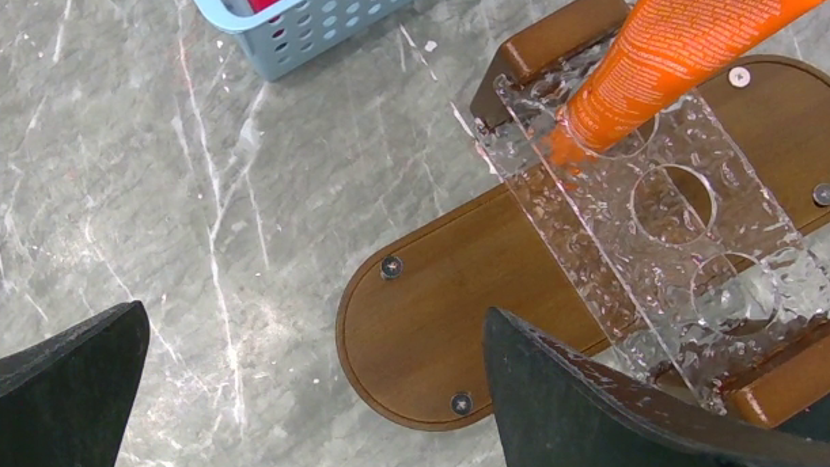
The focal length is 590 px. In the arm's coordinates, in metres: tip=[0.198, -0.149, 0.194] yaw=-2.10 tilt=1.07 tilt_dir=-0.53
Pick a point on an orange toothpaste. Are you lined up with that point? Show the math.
Orange toothpaste: pixel (720, 0)
Spot straight below the gripper: (327, 340)
Offset right in the picture ≈ 0.122 m
Offset up in the picture ≈ 0.098 m
Picture right, in the arm's axes = (cos(yaw), sin(yaw)) = (cos(-2.10), sin(-2.10)) = (-0.505, -0.863)
Picture up, in the arm's axes = (-sin(yaw), cos(yaw)) = (0.863, -0.505)
Move = offset right × picture right + offset up × picture up = 0.122 × (-0.505, -0.863) + 0.098 × (0.863, -0.505) = (0.023, -0.155) m
Goal = tip + move = (0.198, -0.149) + (0.023, -0.155) = (0.221, -0.304) m
Length of the move = √(0.023² + (-0.155)²) = 0.157 m
Lined up (within 0.02 m)? 0.157 ≥ 0.02, so no
